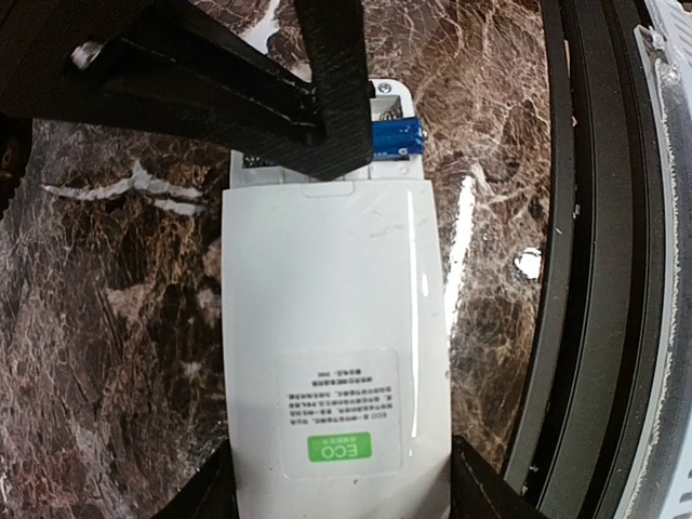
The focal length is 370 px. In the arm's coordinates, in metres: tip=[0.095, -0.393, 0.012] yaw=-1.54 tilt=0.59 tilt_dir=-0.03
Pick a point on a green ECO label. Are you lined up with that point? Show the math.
Green ECO label: pixel (337, 448)
Where the gripper would land: (345, 457)
Error right in the image ≈ -0.003 m
Error up in the image ≈ 0.007 m
Image right, in the arm's axes = (cos(yaw), sin(yaw)) = (cos(-1.54), sin(-1.54)) = (0.031, -1.000)
Image up, in the arm's axes = (-sin(yaw), cos(yaw)) = (1.000, 0.031)
Move = error right × image right + error up × image up = -0.003 × (0.031, -1.000) + 0.007 × (1.000, 0.031) = (0.007, 0.003) m
New position = tip + move = (0.095, -0.393) + (0.007, 0.003) = (0.102, -0.390) m
Length of the move = √(0.007² + 0.003²) = 0.008 m
Lined up (within 0.02 m)? 0.008 < 0.02, so yes
